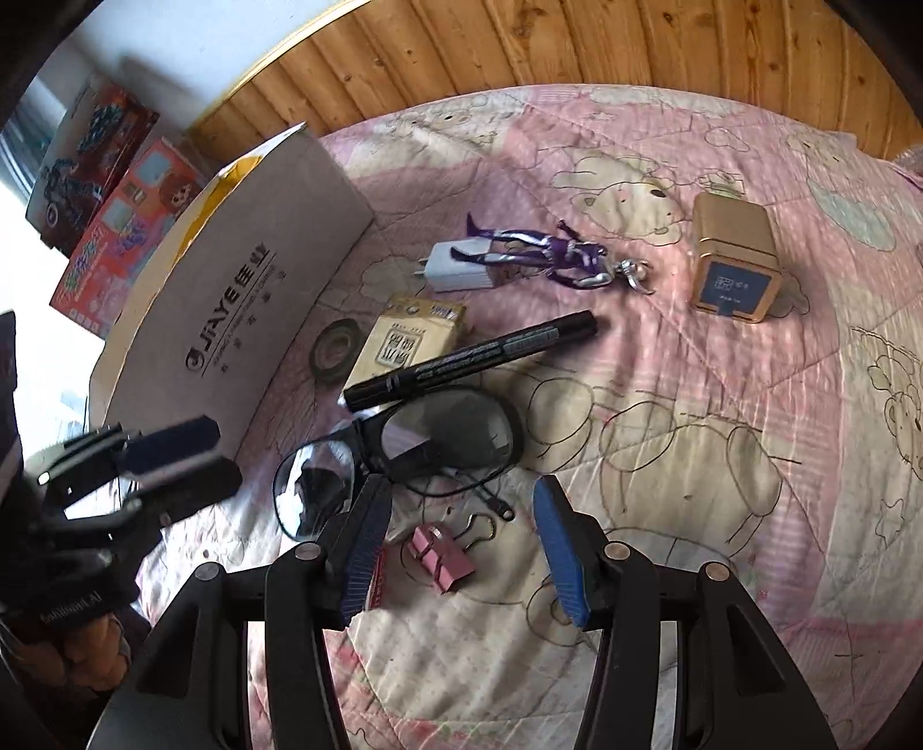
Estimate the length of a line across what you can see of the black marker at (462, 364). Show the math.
True size ≈ 13.3 cm
Opposite edges: (345, 402), (596, 321)
Size in pixels = sqrt((596 - 345)^2 + (402 - 321)^2) = 264 px
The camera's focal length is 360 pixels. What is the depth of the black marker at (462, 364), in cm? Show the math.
Distance from the camera = focal length * true size / size in pixels = 360 * 13.3 / 264 = 18.1 cm
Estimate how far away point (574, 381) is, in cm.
17.2
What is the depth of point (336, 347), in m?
0.244
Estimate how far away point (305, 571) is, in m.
0.067
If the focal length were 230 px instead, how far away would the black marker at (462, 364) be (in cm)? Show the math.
Distance from the camera = focal length * true size / size in pixels = 230 * 13.3 / 264 = 11.6 cm
